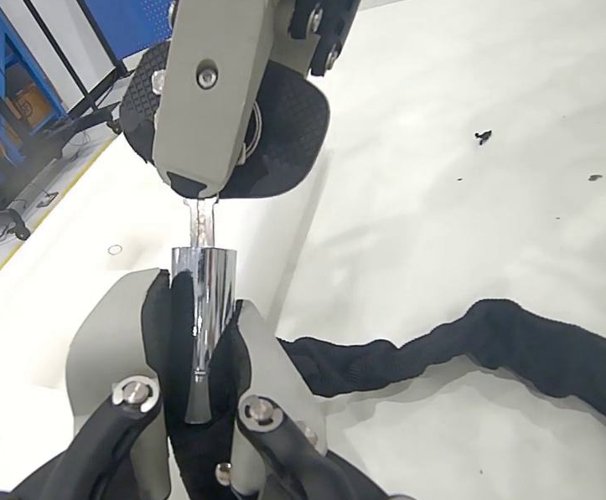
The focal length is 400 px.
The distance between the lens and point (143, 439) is 7.1 cm.
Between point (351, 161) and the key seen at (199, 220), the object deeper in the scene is point (351, 161).
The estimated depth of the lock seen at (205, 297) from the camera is 11.2 cm.
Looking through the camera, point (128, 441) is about 6.9 cm away.
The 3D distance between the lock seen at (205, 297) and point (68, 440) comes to 11.2 cm.
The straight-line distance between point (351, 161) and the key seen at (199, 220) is 23.7 cm.
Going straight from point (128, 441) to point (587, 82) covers 38.5 cm.
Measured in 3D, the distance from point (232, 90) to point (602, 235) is 21.5 cm.
